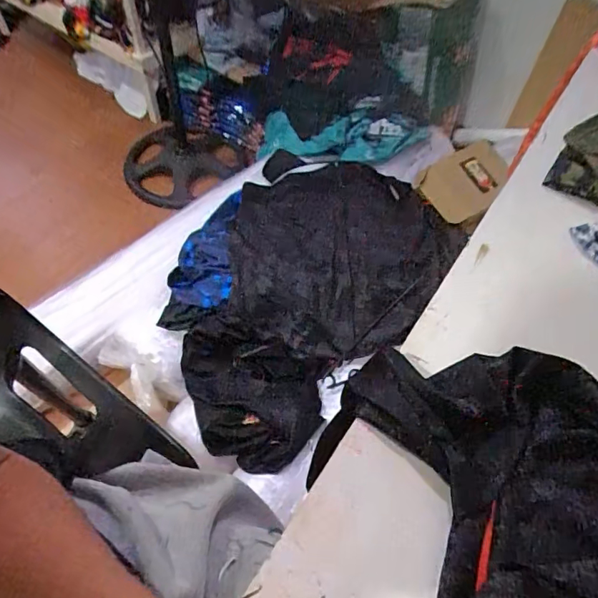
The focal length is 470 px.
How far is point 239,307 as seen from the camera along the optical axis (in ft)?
4.172

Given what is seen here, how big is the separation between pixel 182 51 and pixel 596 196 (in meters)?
1.574

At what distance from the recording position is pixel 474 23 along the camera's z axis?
1550mm

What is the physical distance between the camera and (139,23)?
1623 millimetres

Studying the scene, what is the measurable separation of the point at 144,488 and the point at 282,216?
1011mm

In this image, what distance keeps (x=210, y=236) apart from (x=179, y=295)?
22.0cm

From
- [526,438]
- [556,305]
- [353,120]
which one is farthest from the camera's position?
[353,120]

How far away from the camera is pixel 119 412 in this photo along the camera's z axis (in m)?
0.571

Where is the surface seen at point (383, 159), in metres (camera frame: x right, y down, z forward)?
(0.327, -0.540, 1.802)

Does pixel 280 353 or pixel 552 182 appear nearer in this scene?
pixel 552 182

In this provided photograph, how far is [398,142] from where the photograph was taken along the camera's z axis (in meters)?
1.722

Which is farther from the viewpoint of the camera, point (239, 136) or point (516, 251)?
point (239, 136)

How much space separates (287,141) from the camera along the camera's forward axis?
1864 mm

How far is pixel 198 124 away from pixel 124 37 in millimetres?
402

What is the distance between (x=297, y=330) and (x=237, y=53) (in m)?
1.237

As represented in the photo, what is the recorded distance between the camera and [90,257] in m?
2.005

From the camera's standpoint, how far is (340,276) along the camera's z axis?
1.275 meters

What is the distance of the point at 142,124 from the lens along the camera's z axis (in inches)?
80.07

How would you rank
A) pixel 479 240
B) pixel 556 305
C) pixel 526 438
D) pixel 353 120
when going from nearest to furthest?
pixel 526 438 < pixel 556 305 < pixel 479 240 < pixel 353 120

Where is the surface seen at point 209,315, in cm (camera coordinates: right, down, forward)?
(-24.3, 4.3, 126.1)

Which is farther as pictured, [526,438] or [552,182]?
[552,182]

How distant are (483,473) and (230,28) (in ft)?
6.797

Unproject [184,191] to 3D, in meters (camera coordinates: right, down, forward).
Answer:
(-0.456, -0.428, 1.853)
